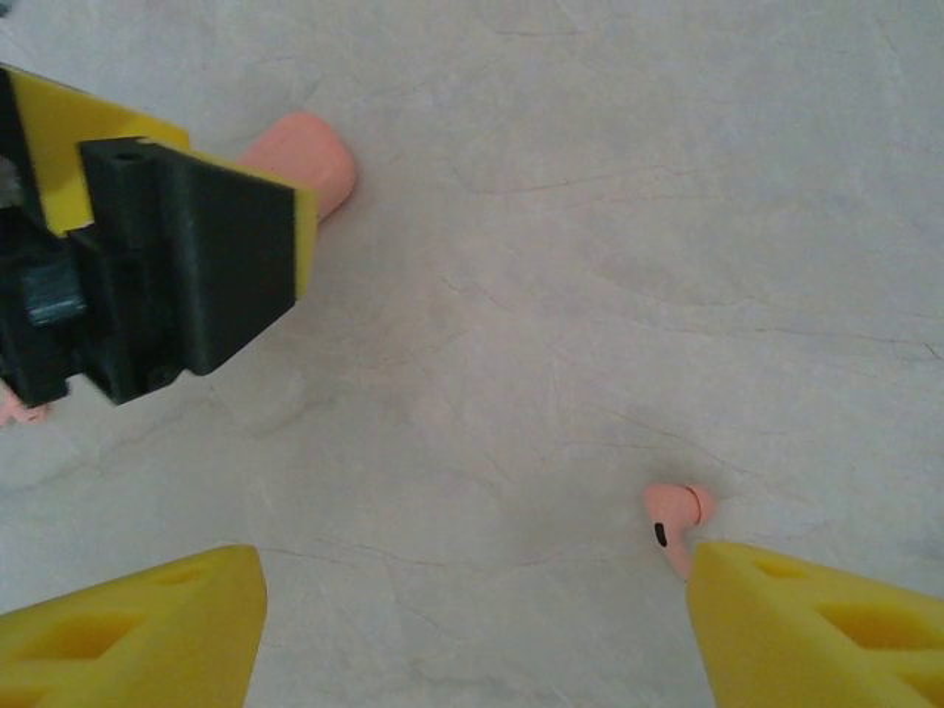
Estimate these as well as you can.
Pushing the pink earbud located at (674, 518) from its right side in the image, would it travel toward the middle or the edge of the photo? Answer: The middle
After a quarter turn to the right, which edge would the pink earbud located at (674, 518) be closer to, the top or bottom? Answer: Bottom
